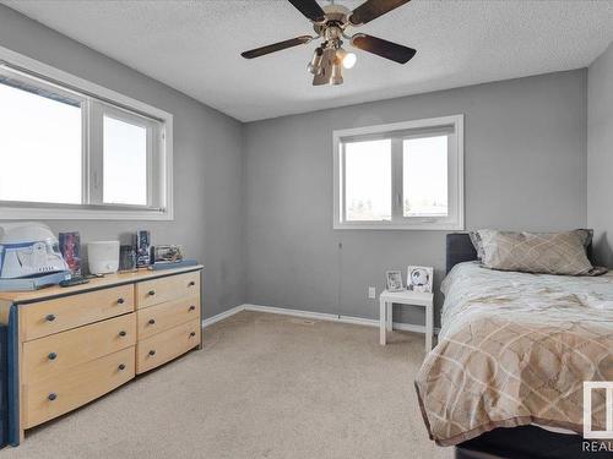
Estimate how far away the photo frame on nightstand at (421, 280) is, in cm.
319.3
